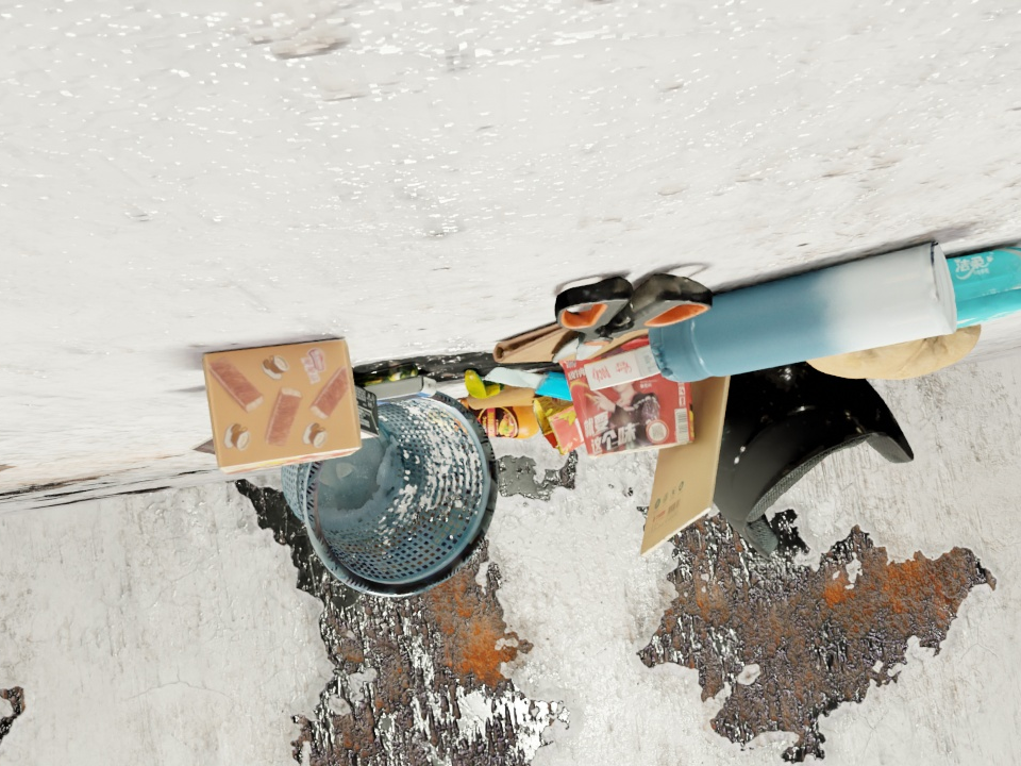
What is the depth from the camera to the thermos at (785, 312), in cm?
70.8
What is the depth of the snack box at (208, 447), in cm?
84.7
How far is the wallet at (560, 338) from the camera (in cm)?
79.8
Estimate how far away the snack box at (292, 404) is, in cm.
68.8
